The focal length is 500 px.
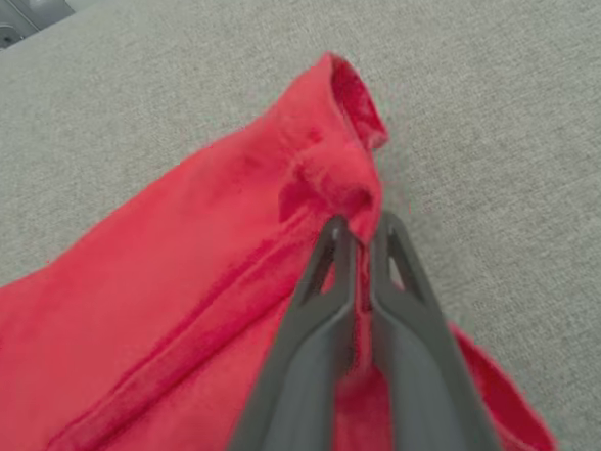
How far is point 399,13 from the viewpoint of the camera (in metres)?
0.23

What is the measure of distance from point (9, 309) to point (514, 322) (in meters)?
0.18

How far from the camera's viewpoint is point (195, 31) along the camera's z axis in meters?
0.27

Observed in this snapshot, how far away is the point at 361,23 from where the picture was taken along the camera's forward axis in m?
0.24

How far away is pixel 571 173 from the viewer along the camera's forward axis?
173 millimetres

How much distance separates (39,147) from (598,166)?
256 mm

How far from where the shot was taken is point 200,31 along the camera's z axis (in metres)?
0.27

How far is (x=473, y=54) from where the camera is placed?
208 mm

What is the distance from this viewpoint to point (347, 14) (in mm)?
242

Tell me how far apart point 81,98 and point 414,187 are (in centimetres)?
18.9

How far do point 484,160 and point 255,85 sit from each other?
11.3 centimetres

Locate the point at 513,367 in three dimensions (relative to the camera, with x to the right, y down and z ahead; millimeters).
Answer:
(65, 43, 152)

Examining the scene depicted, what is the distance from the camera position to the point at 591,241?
0.528ft

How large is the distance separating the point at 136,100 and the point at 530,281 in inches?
7.95

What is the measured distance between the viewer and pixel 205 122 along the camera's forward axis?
23.3cm

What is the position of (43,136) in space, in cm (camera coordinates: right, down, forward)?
(-13.1, -4.6, 26.6)

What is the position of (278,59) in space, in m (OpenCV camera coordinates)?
(-0.010, -0.080, 0.240)

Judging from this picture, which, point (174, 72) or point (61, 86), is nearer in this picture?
point (174, 72)

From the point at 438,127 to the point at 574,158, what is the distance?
5.2 centimetres
